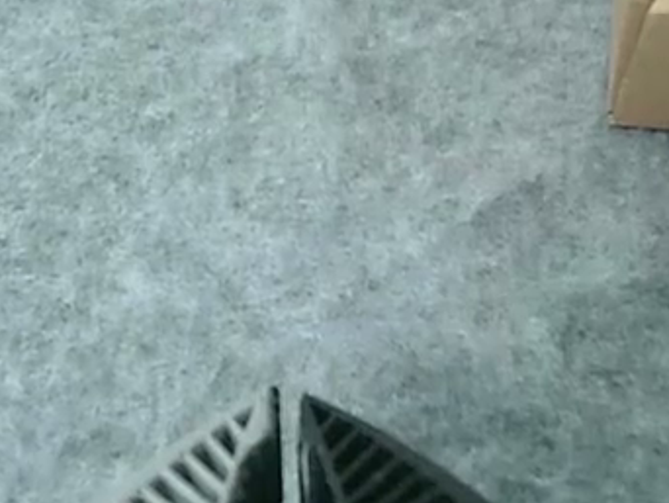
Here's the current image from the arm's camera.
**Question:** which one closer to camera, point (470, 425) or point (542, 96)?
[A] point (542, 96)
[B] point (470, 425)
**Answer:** [B] point (470, 425)

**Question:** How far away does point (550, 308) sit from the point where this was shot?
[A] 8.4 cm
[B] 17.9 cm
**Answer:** [B] 17.9 cm

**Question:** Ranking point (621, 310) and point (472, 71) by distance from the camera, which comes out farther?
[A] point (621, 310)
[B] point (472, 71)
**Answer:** [B] point (472, 71)

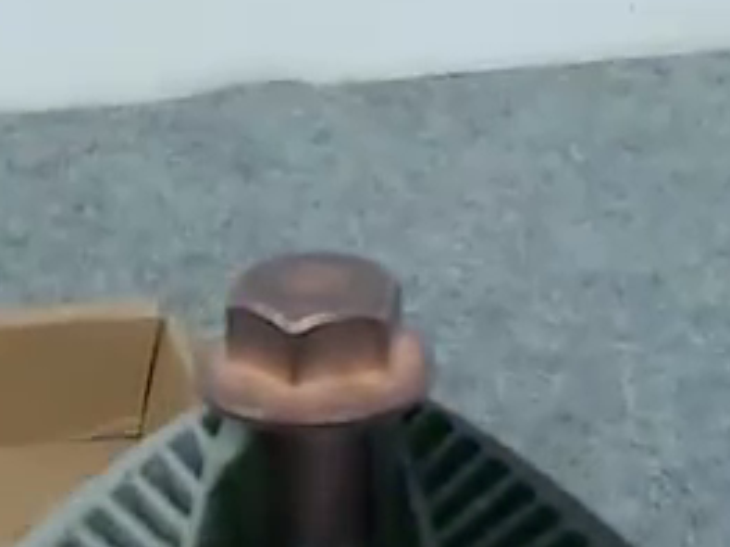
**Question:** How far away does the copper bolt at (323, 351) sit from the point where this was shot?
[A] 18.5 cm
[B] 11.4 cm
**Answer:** [B] 11.4 cm

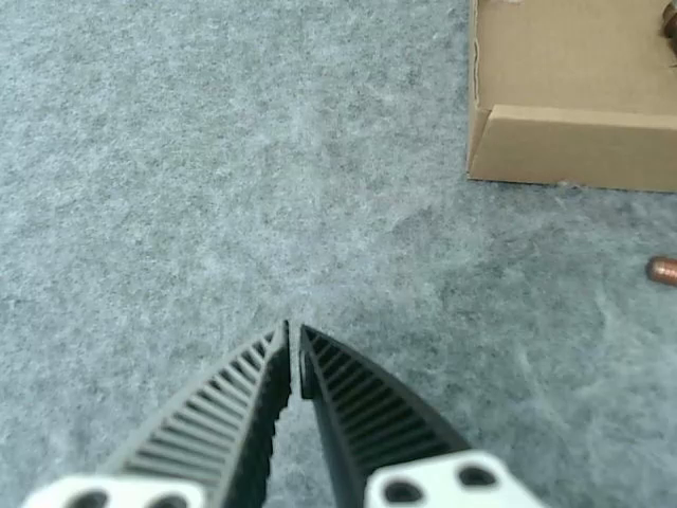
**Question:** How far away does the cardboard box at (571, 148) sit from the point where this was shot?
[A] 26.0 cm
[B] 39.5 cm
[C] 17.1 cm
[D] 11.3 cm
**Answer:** [C] 17.1 cm

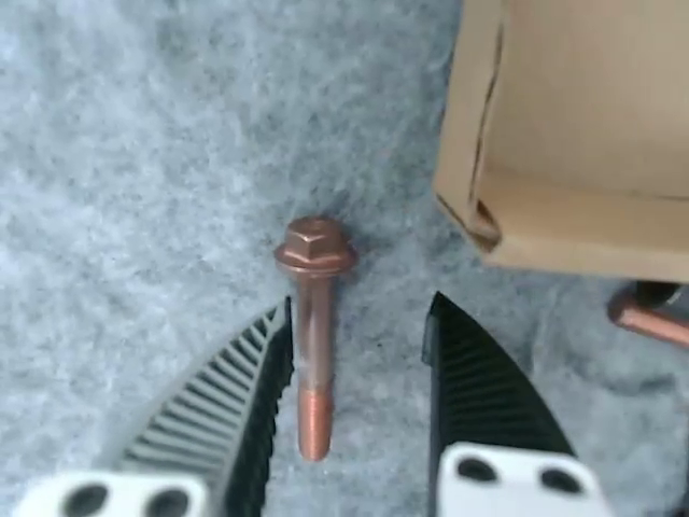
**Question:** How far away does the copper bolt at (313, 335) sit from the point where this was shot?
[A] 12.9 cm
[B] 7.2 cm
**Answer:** [A] 12.9 cm

